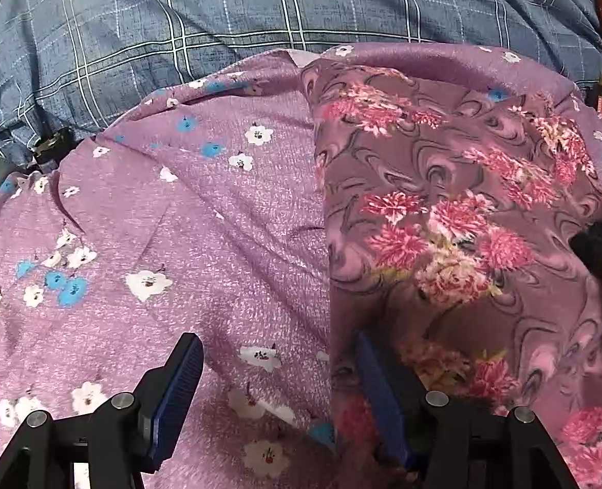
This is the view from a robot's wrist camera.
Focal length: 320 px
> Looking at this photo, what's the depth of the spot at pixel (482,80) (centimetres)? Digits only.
27
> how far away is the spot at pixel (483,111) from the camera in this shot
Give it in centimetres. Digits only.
19
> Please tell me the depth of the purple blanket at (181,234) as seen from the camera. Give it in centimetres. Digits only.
19
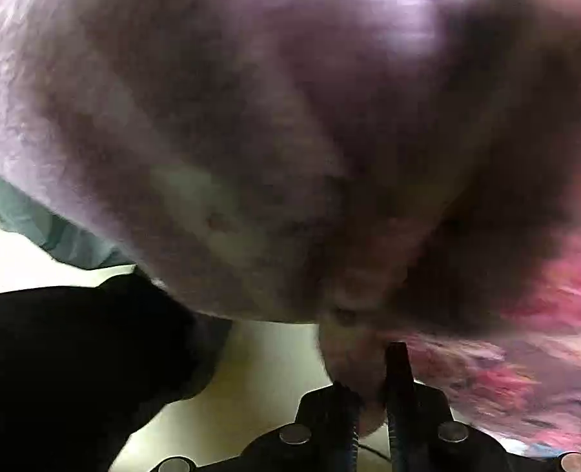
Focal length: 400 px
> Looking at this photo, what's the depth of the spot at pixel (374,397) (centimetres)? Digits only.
10
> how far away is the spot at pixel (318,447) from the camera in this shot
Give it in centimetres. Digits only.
7
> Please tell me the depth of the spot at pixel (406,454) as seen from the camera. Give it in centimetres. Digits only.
7
